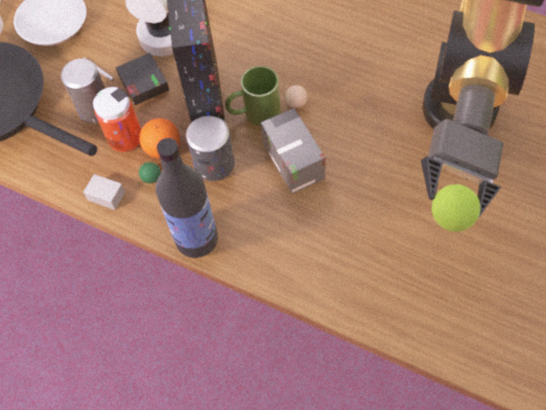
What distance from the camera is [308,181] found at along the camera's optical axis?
4.590 feet

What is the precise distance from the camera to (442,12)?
1593 mm

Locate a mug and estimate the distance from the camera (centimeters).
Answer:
(258, 104), 142.3 centimeters

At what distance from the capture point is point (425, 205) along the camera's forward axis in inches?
54.54

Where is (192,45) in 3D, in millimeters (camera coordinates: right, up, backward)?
(-124, 247, -1208)

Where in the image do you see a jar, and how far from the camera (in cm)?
(117, 119), 138.2 cm

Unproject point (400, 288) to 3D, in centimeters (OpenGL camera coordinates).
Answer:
(21.5, -14.0, -131.5)

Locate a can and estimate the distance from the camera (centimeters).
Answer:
(83, 87), 140.4 centimeters

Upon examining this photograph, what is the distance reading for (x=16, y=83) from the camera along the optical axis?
1.559m

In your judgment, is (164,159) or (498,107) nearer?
(164,159)

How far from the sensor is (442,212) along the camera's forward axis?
102.3 cm

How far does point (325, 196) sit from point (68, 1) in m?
0.701

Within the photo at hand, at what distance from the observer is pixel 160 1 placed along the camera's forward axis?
56.76 inches

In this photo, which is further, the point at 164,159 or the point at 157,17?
the point at 157,17

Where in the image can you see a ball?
(296, 97)

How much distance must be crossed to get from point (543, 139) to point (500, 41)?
1.374 ft

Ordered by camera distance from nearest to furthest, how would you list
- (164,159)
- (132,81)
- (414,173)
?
(164,159), (414,173), (132,81)

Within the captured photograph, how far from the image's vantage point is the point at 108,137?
1.434 m

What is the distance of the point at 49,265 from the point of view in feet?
7.572

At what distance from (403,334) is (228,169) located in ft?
1.402

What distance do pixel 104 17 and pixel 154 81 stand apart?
9.07 inches
